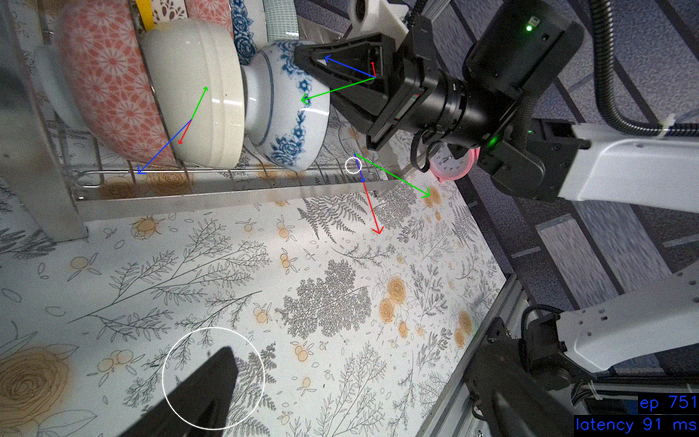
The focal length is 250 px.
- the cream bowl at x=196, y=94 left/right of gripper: left
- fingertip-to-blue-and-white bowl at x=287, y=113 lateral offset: left 53 millimetres
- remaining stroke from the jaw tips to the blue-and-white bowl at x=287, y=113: 150 millimetres
